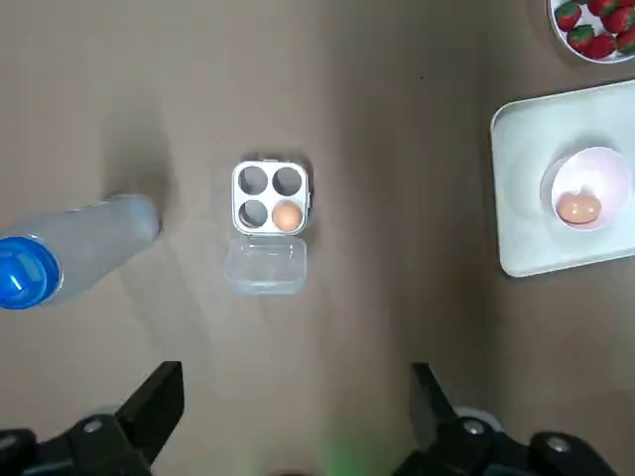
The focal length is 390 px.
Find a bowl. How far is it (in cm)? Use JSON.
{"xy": [598, 171], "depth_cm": 56.3}
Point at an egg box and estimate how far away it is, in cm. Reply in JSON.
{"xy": [265, 263], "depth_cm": 51.0}
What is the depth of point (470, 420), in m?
0.097
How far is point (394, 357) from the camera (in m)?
0.630
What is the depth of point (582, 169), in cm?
56.4
